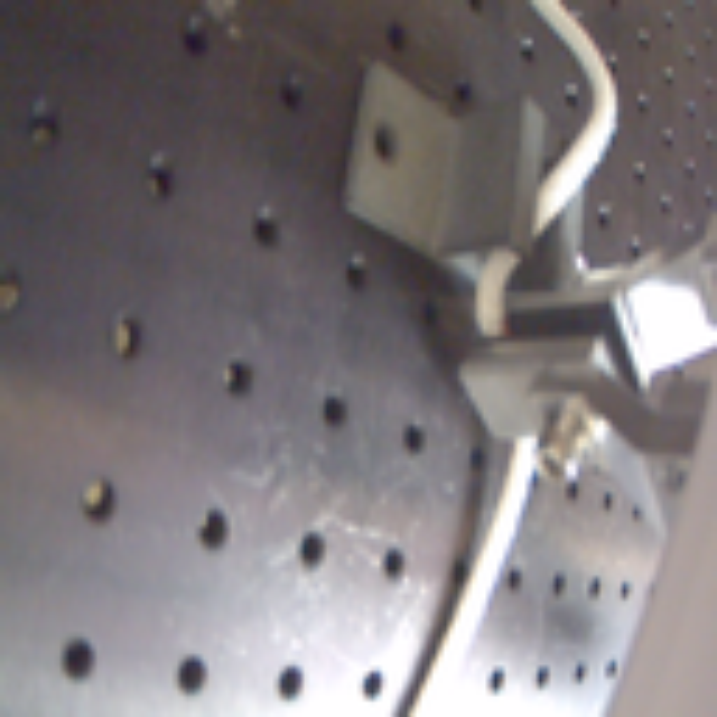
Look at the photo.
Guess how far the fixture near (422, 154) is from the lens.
142 mm.
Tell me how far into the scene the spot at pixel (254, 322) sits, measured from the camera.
Its depth is about 121 mm.
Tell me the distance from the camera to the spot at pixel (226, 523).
Roughly 118 mm from the viewpoint.
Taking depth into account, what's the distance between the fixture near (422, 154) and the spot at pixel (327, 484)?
roughly 64 mm
